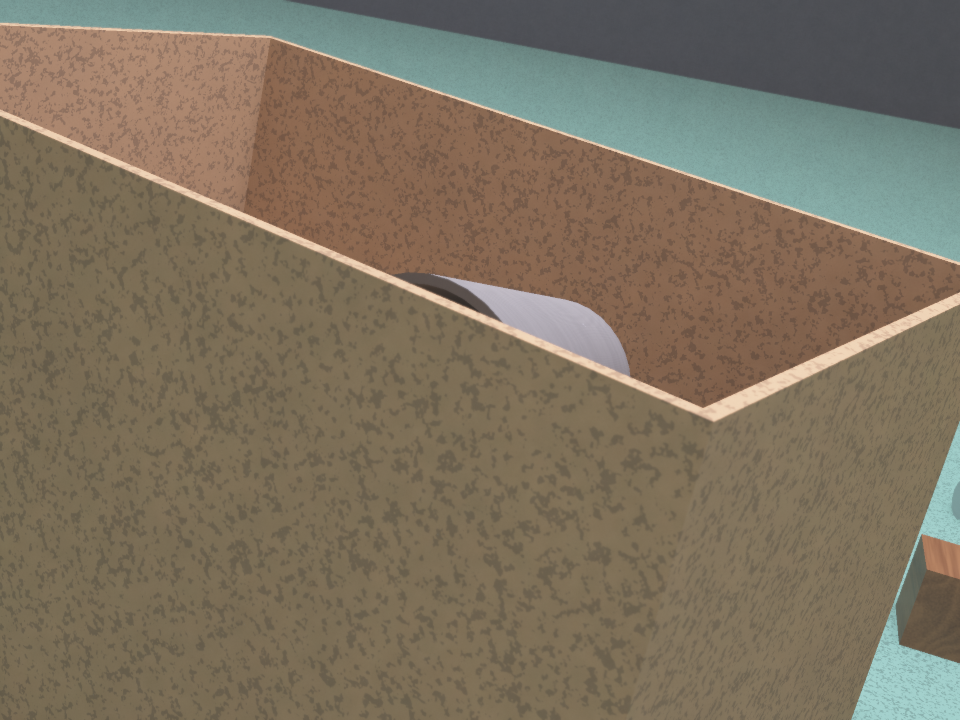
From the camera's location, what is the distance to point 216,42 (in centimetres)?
63.8

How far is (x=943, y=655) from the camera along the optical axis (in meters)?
0.672

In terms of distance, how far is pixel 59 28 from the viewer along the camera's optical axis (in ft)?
1.845

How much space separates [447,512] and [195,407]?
0.288 ft

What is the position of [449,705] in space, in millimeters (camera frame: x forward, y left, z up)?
(333, 8, -87)

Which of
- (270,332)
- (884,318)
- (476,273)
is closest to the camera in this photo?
(270,332)

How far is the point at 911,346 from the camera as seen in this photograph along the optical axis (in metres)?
0.399

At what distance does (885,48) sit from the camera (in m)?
3.131

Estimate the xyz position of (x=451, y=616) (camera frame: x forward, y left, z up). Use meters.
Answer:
(0.328, 0.007, -0.064)

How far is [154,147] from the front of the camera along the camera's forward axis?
630mm

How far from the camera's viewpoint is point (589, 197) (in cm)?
57.8

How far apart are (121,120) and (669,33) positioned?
254.1cm

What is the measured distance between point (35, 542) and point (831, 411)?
0.249 meters

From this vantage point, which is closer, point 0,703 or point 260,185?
point 0,703

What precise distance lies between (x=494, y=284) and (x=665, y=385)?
9.6 cm

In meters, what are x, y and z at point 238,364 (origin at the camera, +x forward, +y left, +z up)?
(0.356, 0.065, -0.001)

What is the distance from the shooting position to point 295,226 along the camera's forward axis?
678mm

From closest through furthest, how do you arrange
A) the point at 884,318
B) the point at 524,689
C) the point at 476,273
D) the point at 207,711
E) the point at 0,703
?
the point at 524,689 < the point at 207,711 < the point at 0,703 < the point at 884,318 < the point at 476,273

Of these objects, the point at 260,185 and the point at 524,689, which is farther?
the point at 260,185

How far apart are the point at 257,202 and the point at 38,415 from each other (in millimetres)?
299

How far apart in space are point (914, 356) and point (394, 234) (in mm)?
300

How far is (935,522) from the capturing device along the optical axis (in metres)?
0.840
